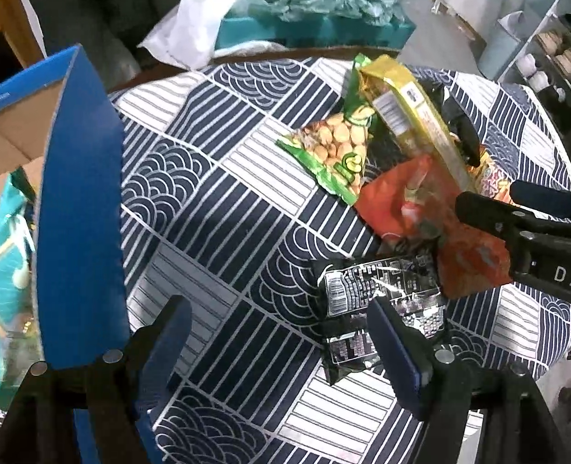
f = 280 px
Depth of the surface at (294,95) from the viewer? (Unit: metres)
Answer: I'd estimate 0.250 m.
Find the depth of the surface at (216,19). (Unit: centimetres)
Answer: Close to 28.7 cm.
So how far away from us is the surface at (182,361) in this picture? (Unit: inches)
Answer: 6.7 in, roughly.
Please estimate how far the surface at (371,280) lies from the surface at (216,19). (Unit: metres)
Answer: Somewhere around 0.361 m.
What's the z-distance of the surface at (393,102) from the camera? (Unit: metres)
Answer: It's roughly 0.180 m from the lens.
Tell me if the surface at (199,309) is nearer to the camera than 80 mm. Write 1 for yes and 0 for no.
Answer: 0
